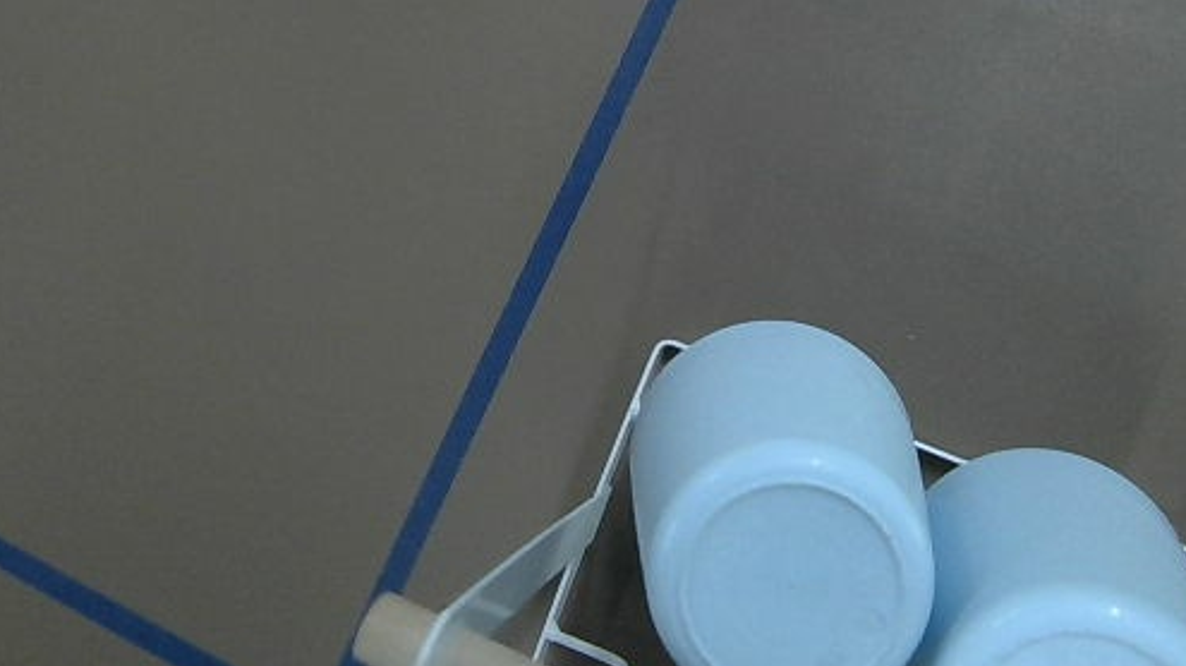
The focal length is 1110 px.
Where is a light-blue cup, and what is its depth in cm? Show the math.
Position in the image: (779, 504)
Edges: (640, 541), (922, 498)
Size in the image = sqrt((922 - 640)^2 + (541 - 498)^2) = 285 px
Actual size ≈ 5.7 cm
Depth = focal length * actual size / size in the image = 1110 * 5.7 / 285 = 22.2 cm
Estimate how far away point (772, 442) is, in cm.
21.8
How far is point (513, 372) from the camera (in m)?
0.390
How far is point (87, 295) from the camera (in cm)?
41.5
